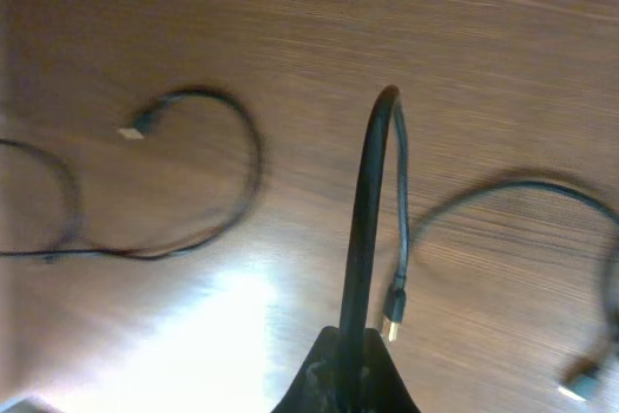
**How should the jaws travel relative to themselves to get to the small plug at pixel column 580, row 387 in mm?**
Approximately 174 mm to the right, 179 mm down and 134 mm forward.

